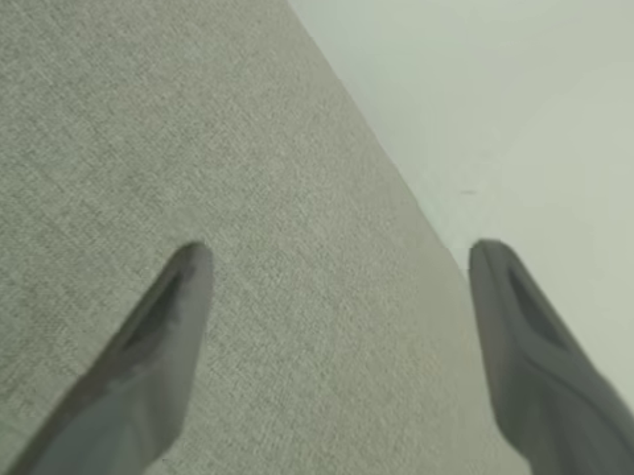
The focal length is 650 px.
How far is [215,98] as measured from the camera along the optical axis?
0.908 feet

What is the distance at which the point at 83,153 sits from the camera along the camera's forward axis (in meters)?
0.203

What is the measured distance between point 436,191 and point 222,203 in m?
0.458

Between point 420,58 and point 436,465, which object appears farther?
point 420,58

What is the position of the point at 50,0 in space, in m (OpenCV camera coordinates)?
(-0.090, -0.081, 0.217)

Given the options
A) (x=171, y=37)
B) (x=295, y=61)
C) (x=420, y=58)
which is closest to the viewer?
(x=171, y=37)

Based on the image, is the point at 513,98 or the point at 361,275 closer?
the point at 361,275

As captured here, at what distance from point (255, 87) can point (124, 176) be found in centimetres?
11.8

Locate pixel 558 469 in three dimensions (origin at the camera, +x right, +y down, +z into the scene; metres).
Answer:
(0.028, 0.027, 0.072)

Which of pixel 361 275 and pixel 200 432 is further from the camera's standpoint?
pixel 361 275

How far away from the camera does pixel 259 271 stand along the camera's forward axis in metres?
0.254

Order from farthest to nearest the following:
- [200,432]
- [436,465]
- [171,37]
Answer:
[436,465] > [171,37] > [200,432]

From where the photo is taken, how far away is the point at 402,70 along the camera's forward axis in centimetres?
61.4

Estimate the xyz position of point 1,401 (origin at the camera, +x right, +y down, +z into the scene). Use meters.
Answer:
(-0.077, 0.041, 0.157)

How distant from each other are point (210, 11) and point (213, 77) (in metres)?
0.045

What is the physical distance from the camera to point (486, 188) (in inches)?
26.24

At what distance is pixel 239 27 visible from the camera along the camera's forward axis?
0.326m

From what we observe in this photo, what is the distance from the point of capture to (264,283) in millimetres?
253

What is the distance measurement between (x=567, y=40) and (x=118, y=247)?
508 mm

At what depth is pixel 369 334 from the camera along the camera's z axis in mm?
308

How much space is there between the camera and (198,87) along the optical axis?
0.270m

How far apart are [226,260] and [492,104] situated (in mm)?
453

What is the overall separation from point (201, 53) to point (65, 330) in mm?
152
